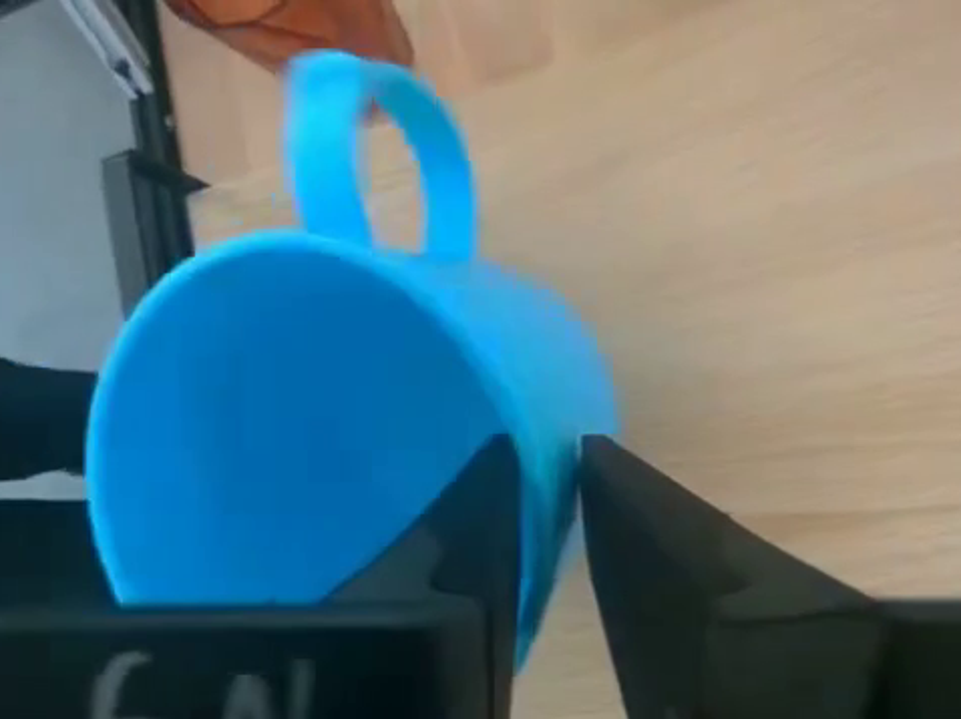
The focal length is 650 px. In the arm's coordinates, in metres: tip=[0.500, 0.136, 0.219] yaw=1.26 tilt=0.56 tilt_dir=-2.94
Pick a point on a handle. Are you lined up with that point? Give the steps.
Handle: at (336, 81)
Spot straight below the gripper: (561, 473)
Gap right in the picture ≈ -0.033 m
Gap up in the picture ≈ 0.065 m
Picture right, in the arm's axes = (cos(yaw), sin(yaw)) = (cos(1.26), sin(1.26)) = (0.306, 0.952)
Picture up, in the arm's axes = (-sin(yaw), cos(yaw)) = (-0.952, 0.306)
Move = gap right × picture right + gap up × picture up = -0.033 × (0.306, 0.952) + 0.065 × (-0.952, 0.306) = (-0.072, -0.012) m
Target = tip + move = (0.500, 0.136) + (-0.072, -0.012) = (0.428, 0.124) m
Distance to move = √((-0.072)² + (-0.012)²) = 0.073 m
Lined up (within 0.02 m)? 0.073 ≥ 0.02, so no
